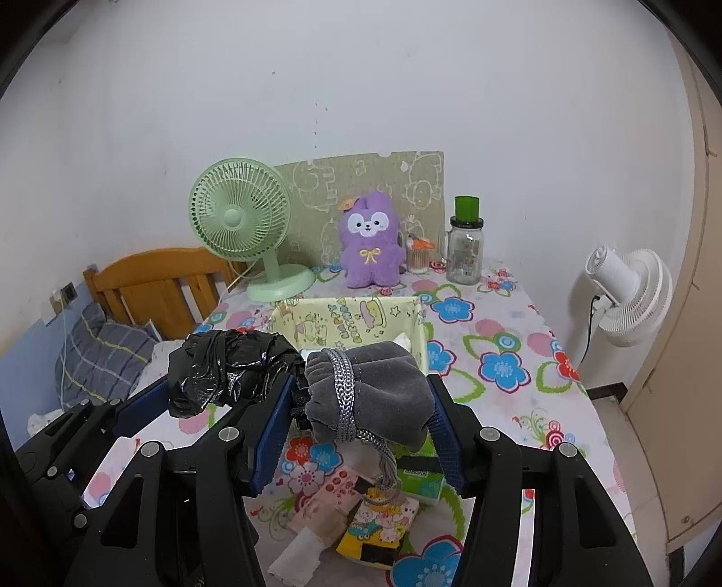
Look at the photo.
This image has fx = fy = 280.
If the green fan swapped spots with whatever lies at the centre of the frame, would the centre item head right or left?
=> left
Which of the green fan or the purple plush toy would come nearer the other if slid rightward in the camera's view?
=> the green fan
